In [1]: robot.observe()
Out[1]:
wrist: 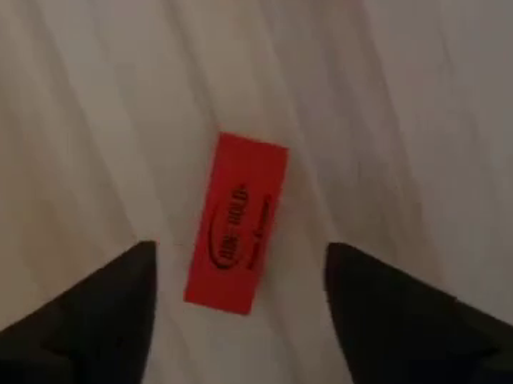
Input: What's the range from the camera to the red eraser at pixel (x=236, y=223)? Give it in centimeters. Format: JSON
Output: {"answer_cm": 13.0}
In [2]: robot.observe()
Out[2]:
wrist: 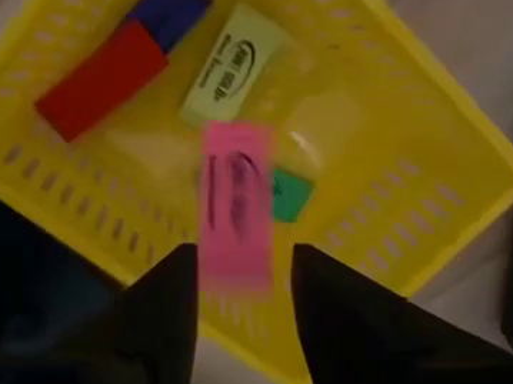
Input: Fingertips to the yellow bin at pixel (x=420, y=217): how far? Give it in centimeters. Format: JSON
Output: {"answer_cm": 9.8}
